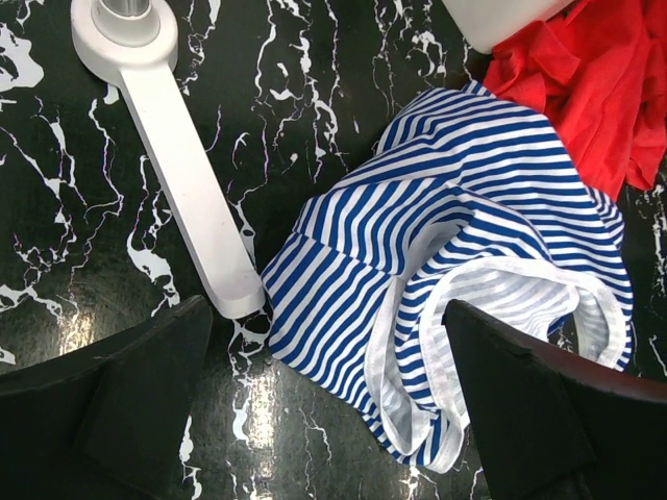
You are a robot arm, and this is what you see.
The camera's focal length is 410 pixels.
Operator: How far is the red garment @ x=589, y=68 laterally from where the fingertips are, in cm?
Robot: 21.7 centimeters right.
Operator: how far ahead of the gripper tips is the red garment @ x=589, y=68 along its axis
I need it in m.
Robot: 0.262 meters.
